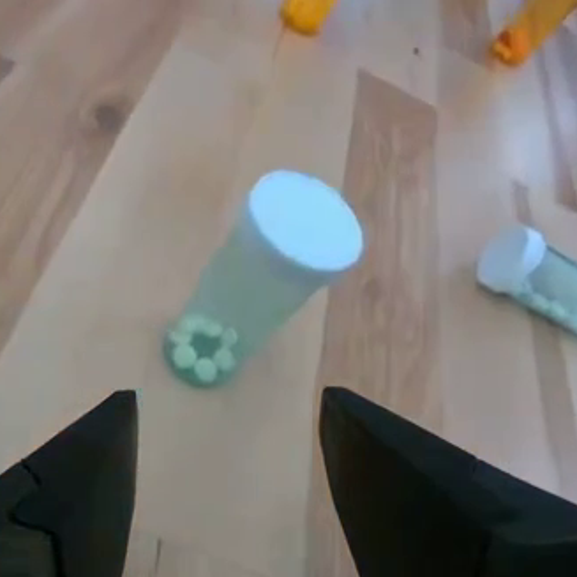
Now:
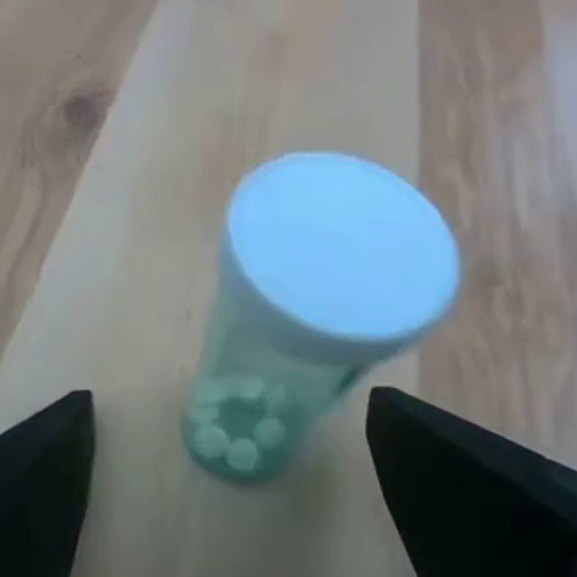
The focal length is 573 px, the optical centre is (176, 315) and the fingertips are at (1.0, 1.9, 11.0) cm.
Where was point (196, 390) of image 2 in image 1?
[179, 321]
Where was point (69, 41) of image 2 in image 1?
[102, 59]
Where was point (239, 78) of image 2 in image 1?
[224, 117]
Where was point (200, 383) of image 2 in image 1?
[182, 317]
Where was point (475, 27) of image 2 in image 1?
[392, 118]
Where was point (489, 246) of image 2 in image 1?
[378, 270]
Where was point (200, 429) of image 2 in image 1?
[177, 347]
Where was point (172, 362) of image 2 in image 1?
[161, 305]
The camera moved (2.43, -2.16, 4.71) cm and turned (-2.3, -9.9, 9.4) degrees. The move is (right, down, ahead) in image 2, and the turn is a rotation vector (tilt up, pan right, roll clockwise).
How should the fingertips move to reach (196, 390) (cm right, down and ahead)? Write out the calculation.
Match in image 1: (179, 321)
Lens distortion: small
Corrected for the turn = (179, 321) rotated by (2.3, 9.9, -9.4) degrees = (278, 289)
Disparity in y = 289 - 390 = -101 px
Pixels from centre = 289 - 315 = -26 px
Depth = (focal length * move down - pixels from centre * move ahead) / disparity = (573 * (-2.16) - (-26) * 4.71) / (-101) = (-1237.68 - (-122.46)) / (-101) = -1115.22 / (-101) = 11.0 cm
Right of the camera = (x - centre x) * depth / focal length = (196 - 176) * 11.0 / 573 = 0.4 cm
Down from the camera = (y - centre y) * depth / focal length = (390 - 315) * 11.0 / 573 = 1.4 cm
Offset = (right, down, depth) - fingertips = (0.4, 1.4, 11.0) - (1.0, 1.9, 11.0) = (-0.6, -0.5, 0.0) cm
Between the fingers? yes
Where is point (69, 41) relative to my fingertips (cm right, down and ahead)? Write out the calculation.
Match in image 1: (102, 59)
Lens distortion: small
Corrected for the turn = (102, 59) rotated by (2.3, 9.9, -9.4) degrees = (158, 42)
Disparity in x = 158 - 69 = 89 px
Pixels from centre = 158 - 176 = -18 px
Depth = (focal length * move right - pixels from centre * move ahead) / disparity = (573 * 2.43 - (-18) * 4.71) / 89 = (1392.39 - (-84.78)) / 89 = 1477.17 / 89 = 16.6 cm
Right of the camera = (x - centre x) * depth / focal length = (69 - 176) * 16.6 / 573 = -3.1 cm
Down from the camera = (y - centre y) * depth / focal length = (41 - 315) * 16.6 / 573 = -7.9 cm
Offset = (right, down, depth) - fingertips = (-3.1, -7.9, 16.6) - (1.0, 1.9, 11.0) = (-4.1, -9.8, 5.6) cm
Between the fingers? no
